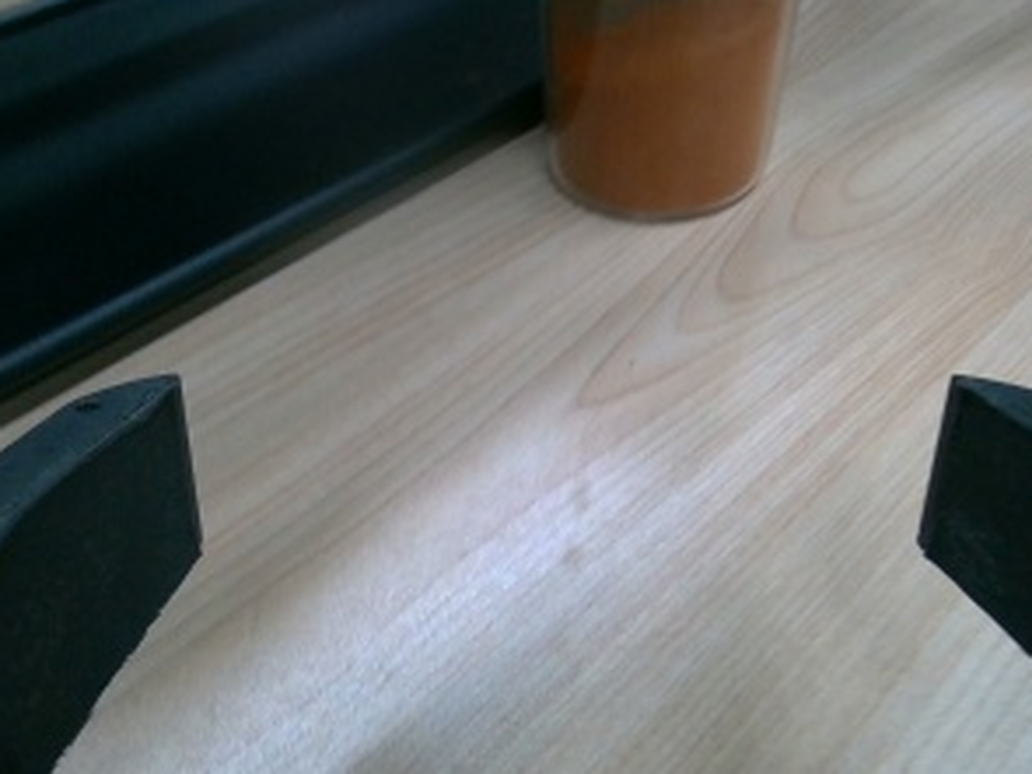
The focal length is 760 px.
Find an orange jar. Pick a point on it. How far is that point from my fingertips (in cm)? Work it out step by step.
Where the fingertips would meet: at (544, 412), depth ~ 11.4 cm
Orange jar: at (666, 8), depth ~ 22.1 cm
Ahead = object depth - fingertip depth = 22.1 - 11.4 = 10.7 cm
Right of the fingertips ~ 4.5 cm
Down from the fingertips ~ -11.1 cm
Total distance = sqrt(ahead**2 + right**2 + down**2) = sqrt(10.7**2 + 4.5**2 + (-11.1)**2) = 16.1 cm
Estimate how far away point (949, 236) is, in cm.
25.2
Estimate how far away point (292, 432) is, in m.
0.218
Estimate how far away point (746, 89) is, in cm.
24.1
